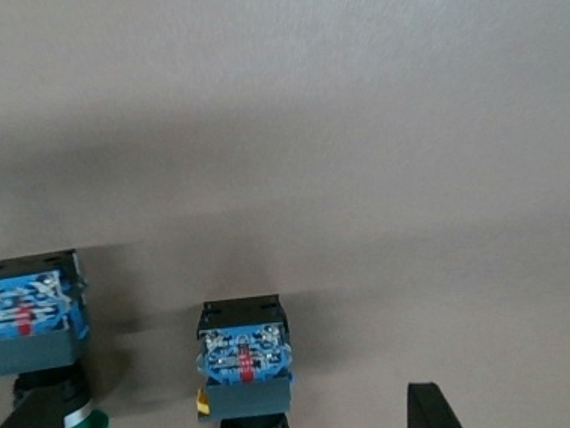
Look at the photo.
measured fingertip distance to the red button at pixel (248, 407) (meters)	0.070
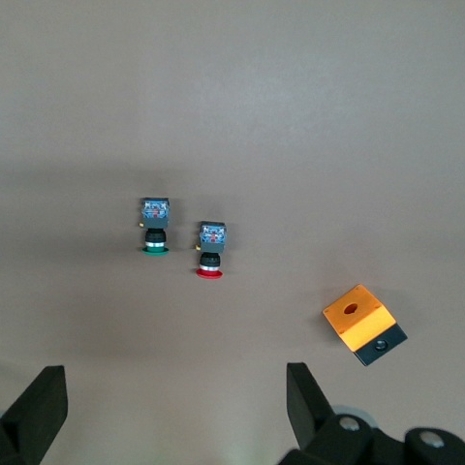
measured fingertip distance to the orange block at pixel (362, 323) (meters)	0.411
